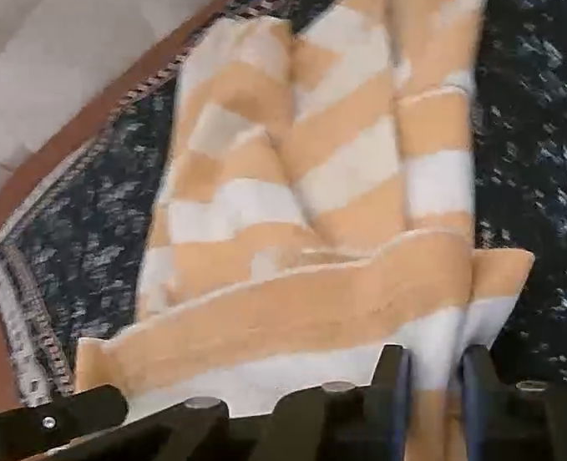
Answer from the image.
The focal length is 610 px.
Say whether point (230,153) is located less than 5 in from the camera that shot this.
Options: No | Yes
No
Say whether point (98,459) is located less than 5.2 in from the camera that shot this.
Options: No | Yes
Yes
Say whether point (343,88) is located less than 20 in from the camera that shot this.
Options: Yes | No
Yes
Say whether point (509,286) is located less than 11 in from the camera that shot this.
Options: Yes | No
Yes
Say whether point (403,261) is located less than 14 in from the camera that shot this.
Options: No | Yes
Yes
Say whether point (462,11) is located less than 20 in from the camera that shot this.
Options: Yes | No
Yes
